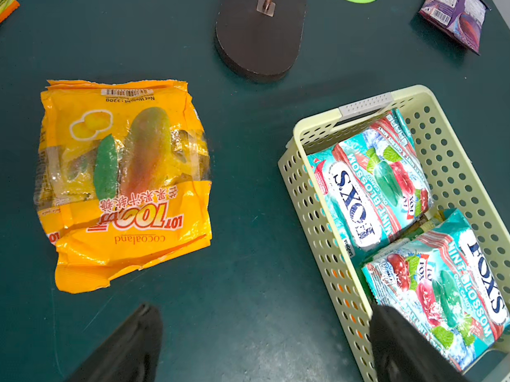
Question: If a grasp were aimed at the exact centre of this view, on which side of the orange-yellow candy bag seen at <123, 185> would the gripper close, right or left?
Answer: right

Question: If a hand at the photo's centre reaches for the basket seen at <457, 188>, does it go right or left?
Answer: right

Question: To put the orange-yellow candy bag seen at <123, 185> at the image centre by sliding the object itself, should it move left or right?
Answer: right

